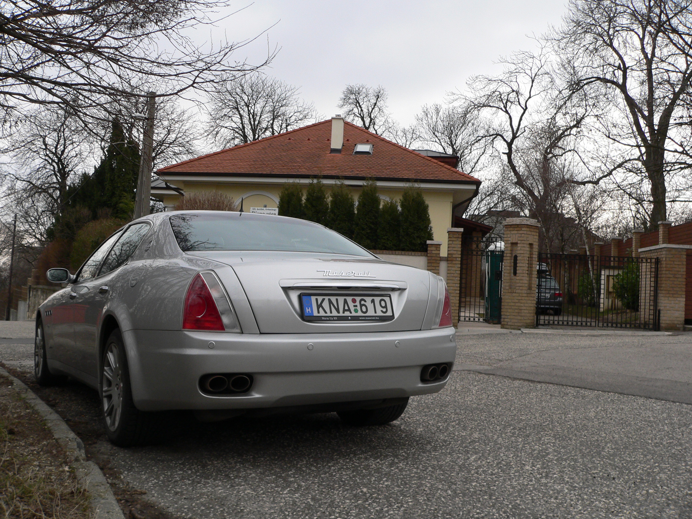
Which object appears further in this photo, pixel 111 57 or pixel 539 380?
pixel 539 380

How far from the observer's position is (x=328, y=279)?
336 cm

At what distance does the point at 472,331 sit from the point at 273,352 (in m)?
11.4

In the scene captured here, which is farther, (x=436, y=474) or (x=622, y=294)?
(x=622, y=294)

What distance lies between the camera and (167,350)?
3.14m

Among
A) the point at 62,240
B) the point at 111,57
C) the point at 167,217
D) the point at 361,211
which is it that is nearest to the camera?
the point at 167,217

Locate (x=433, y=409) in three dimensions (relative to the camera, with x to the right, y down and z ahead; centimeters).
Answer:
(71, 122, 506)

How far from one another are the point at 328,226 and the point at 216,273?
16.1 m

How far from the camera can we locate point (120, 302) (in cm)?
369

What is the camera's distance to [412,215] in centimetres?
1802

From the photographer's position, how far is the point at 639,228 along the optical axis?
33.3 metres

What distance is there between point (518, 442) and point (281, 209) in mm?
16222

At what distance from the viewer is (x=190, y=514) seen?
267cm

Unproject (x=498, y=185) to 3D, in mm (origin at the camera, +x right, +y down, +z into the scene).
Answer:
(9817, -4762, 40031)

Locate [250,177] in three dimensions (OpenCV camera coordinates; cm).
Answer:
(-345, -297, 2231)

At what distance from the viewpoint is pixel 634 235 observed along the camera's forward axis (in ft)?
76.2

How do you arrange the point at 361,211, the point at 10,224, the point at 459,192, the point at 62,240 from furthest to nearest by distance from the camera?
the point at 10,224
the point at 62,240
the point at 459,192
the point at 361,211

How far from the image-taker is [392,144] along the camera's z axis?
84.9 ft

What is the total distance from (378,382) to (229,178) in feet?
65.4

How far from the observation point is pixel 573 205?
90.7ft

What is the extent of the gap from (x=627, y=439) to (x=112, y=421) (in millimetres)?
3366

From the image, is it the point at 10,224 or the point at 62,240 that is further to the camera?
the point at 10,224

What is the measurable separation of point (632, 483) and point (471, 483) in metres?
0.88
